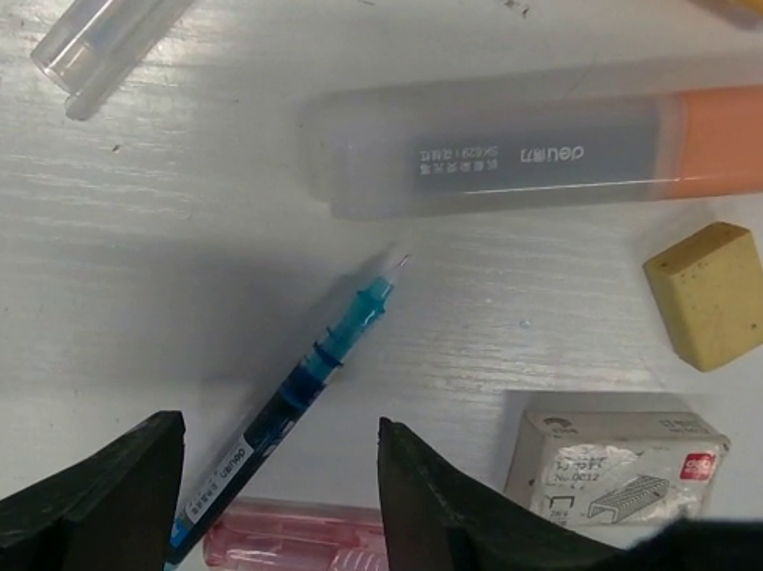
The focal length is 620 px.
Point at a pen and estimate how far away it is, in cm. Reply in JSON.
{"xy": [247, 453], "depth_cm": 16.8}
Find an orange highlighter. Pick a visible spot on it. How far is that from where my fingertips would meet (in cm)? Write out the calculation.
Where the fingertips would meet: pixel (276, 430), depth: about 14.9 cm
Orange highlighter: pixel (420, 156), depth: about 14.0 cm
Ahead = object depth - fingertip depth = 14.0 - 14.9 = -0.9 cm
Right of the fingertips: about 3.3 cm
Down from the fingertips: about -6.4 cm
Straight-line distance = sqrt(ahead^2 + right^2 + down^2) = sqrt((-0.9)^2 + 3.3^2 + (-6.4)^2) = 7.3 cm
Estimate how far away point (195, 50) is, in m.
0.13
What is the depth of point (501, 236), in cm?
15.4
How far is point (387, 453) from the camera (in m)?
0.12
